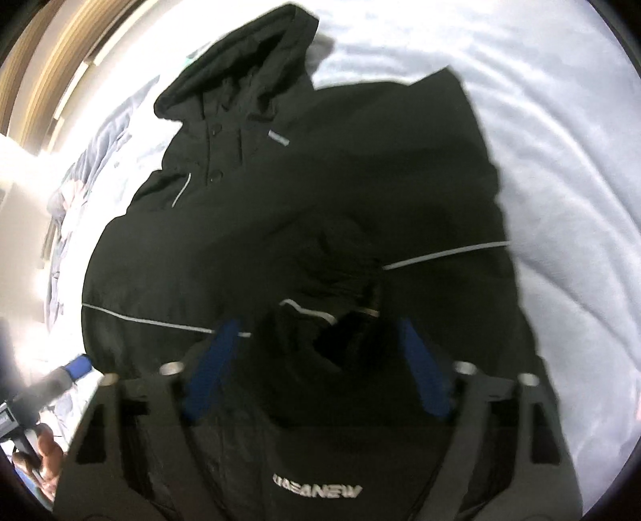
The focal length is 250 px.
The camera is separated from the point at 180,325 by 7 inches.
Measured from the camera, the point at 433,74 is 6 inches away.
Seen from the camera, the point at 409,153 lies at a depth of 6 inches.
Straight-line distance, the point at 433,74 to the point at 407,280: 7 inches.
